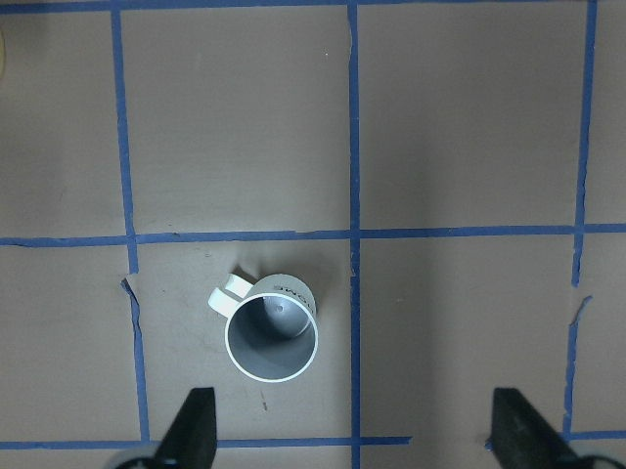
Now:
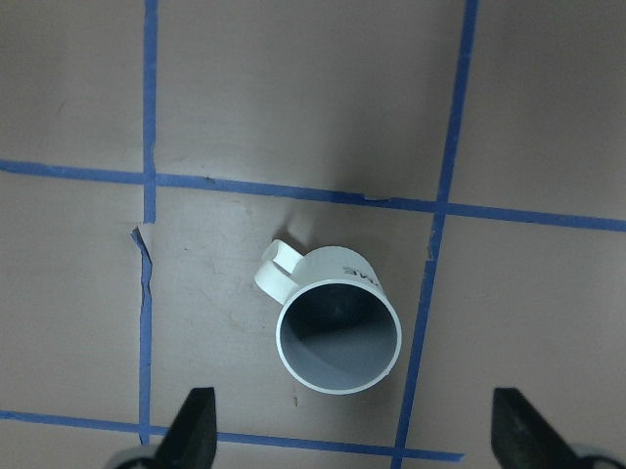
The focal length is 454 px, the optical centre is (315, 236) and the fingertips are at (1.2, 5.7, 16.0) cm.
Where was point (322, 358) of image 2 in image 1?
[269, 359]
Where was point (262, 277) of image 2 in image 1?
[214, 301]
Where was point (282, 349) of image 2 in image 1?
[233, 354]
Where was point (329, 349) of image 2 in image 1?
[273, 352]
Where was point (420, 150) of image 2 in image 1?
[331, 193]
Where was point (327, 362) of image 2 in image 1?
[272, 362]
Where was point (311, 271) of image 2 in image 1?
[251, 292]
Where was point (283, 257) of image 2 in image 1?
[235, 286]
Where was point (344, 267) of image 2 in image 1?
[275, 285]
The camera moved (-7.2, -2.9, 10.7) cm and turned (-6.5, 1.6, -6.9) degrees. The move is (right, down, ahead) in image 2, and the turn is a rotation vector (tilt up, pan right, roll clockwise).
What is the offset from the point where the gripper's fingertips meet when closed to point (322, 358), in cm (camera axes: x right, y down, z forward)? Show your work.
Match in image 1: (269, 359)
Lens distortion: small
With the camera's turn undone = (269, 359) rotated by (6.5, -1.6, 6.9) degrees = (246, 299)
Disparity in x = 246 - 322 = -76 px
Pixels from centre = 246 - 315 = -69 px
Depth = (focal length × move right - pixels from centre × move ahead) / disparity = (454 × (-7.2) - (-69) × 10.7) / (-76) = (-3268.8 - (-738.3)) / (-76) = -2530.5 / (-76) = 33.3 cm
Right of the camera = (x - centre x) × depth / focal length = (322 - 315) × 33.3 / 454 = 0.5 cm
Down from the camera = (y - centre y) × depth / focal length = (358 - 236) × 33.3 / 454 = 8.9 cm
From the fingertips = (right, down, depth) - fingertips = (0.5, 8.9, 33.3) - (1.2, 5.7, 16.0) = (-0.7, 3.2, 17.3) cm
Between the fingers? no
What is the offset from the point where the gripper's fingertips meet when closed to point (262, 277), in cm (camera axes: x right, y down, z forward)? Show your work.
Match in image 1: (214, 301)
Lens distortion: small
With the camera's turn undone = (214, 301) rotated by (6.5, -1.6, 6.9) degrees = (198, 236)
Disparity in x = 198 - 262 = -64 px
Pixels from centre = 198 - 315 = -117 px
Depth = (focal length × move right - pixels from centre × move ahead) / disparity = (454 × (-7.2) - (-117) × 10.7) / (-64) = (-3268.8 - (-1251.9)) / (-64) = -2016.9 / (-64) = 31.5 cm
Right of the camera = (x - centre x) × depth / focal length = (262 - 315) × 31.5 / 454 = -3.7 cm
Down from the camera = (y - centre y) × depth / focal length = (277 - 236) × 31.5 / 454 = 2.8 cm
From the fingertips = (right, down, depth) - fingertips = (-3.7, 2.8, 31.5) - (1.2, 5.7, 16.0) = (-4.9, -2.9, 15.5) cm
Between the fingers? no
